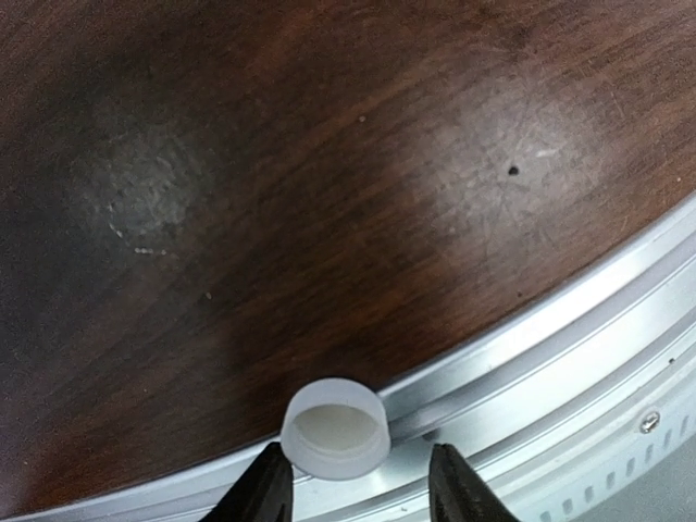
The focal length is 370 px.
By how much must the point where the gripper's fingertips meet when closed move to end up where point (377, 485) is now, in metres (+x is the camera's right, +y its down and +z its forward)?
(0.005, 0.015, 0.010)

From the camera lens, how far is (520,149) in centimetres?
7.1

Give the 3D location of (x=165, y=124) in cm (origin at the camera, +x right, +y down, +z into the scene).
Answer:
(-3.9, -3.0, 6.4)

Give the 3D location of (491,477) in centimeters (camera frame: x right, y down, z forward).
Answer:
(4.6, 7.0, 10.6)

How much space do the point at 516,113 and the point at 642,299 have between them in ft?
0.227

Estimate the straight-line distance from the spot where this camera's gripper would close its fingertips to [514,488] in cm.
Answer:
6.3

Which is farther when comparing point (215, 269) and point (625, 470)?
point (625, 470)

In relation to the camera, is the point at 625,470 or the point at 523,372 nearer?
the point at 523,372

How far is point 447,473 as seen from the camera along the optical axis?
3.08 inches

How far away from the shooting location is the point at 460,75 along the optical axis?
6.5 cm

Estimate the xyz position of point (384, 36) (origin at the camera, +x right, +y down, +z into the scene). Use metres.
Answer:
(0.005, -0.046, 0.061)

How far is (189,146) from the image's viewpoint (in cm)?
6.6

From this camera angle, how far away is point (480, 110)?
68 mm

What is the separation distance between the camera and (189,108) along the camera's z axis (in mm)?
63

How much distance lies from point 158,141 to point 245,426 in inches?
2.97

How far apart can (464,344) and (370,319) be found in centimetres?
2.5

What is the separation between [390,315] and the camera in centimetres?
8.2

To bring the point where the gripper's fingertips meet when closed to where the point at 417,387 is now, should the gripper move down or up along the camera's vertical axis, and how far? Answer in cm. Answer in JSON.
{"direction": "up", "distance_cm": 2.3}

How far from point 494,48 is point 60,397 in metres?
0.153

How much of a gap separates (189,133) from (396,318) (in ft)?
0.197

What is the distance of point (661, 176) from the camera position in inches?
2.93

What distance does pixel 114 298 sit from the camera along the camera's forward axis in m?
0.076

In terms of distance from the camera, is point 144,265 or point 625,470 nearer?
point 144,265

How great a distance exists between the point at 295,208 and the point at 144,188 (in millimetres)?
34

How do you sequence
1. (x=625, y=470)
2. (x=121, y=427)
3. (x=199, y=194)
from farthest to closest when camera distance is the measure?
(x=625, y=470) → (x=121, y=427) → (x=199, y=194)

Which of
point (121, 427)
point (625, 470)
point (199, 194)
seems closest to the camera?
point (199, 194)

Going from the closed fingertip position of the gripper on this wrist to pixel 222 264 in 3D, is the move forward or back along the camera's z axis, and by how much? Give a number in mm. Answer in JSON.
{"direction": "back", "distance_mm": 18}
